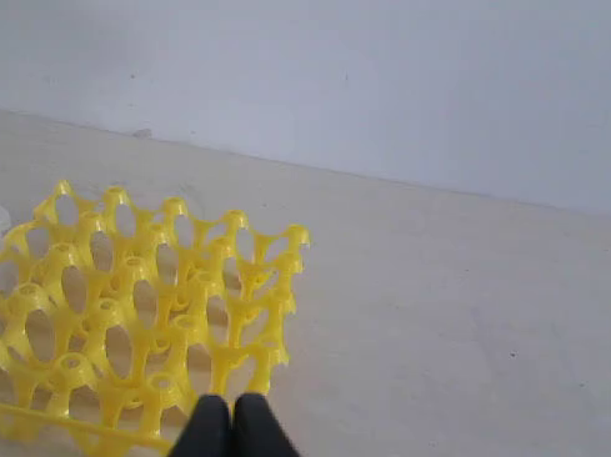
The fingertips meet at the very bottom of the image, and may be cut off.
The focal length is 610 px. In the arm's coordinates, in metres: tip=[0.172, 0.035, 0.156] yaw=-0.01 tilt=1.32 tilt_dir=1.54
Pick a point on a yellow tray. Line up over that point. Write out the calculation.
Yellow tray: at (73, 365)
Going straight down, the gripper lands: below the image
Gap right in the image ≈ -0.073 m
Gap up in the image ≈ 0.160 m
Image right, in the arm's axes = (cos(yaw), sin(yaw)) = (cos(-0.01), sin(-0.01)) = (1.000, -0.010)
Image up, in the arm's axes = (-sin(yaw), cos(yaw)) = (0.010, 1.000)
Move = gap right · image right + gap up · image up = -0.073 · (1.000, -0.010) + 0.160 · (0.010, 1.000) = (-0.071, 0.161) m
New position = tip + move = (0.172, 0.035) + (-0.071, 0.161) = (0.101, 0.196) m
Distance to move = √((-0.071)² + 0.161²) = 0.176 m
Already lined up (within 0.02 m)? 0.176 ≥ 0.02, so no
